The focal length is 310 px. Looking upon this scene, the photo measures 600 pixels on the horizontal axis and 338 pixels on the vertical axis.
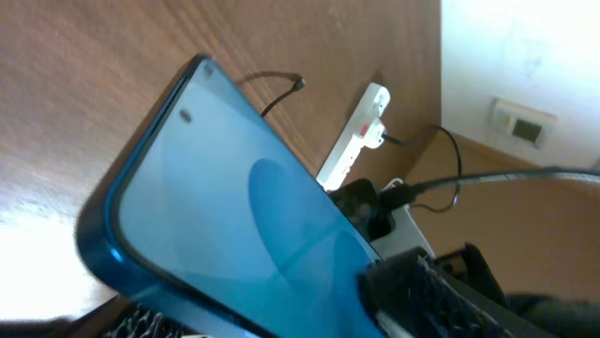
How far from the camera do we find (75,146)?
9.98 inches

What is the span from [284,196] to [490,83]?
0.75m

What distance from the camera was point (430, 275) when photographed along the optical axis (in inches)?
3.28

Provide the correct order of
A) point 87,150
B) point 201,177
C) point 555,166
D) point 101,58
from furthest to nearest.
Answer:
1. point 555,166
2. point 87,150
3. point 101,58
4. point 201,177

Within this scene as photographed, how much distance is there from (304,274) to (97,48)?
248 mm

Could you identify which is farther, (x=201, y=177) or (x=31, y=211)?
(x=31, y=211)

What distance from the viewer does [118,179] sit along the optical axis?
0.165 ft

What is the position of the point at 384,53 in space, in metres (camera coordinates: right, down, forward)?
(0.146, -0.203, 0.528)

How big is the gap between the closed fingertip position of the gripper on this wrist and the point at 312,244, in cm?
1.2

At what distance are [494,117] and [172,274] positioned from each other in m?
0.90

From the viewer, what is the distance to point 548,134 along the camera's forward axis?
70.1 cm

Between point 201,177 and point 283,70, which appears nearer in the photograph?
point 201,177

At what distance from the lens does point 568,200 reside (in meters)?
0.74

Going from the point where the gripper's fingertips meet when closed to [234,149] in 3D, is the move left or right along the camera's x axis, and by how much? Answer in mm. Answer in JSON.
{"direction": "left", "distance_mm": 17}

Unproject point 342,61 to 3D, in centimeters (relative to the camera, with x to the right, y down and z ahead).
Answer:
(6.3, -16.2, 45.6)

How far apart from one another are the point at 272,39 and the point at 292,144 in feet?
0.53

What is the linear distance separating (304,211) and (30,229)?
281 mm

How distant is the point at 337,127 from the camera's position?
1.751 ft

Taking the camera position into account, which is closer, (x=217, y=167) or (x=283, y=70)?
(x=217, y=167)

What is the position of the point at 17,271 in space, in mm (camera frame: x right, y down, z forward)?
(-251, 90, 268)

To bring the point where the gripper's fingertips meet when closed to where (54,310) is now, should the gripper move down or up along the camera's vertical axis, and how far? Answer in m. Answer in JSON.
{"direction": "down", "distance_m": 0.111}

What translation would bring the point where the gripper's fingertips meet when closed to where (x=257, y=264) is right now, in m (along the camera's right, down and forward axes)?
(-0.009, -0.012, -0.026)

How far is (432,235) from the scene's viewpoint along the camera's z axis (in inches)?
32.55

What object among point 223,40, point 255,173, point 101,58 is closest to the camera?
point 255,173

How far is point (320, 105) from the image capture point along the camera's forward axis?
467 millimetres

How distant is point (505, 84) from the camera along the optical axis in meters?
0.65

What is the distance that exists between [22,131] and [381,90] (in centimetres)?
47.6
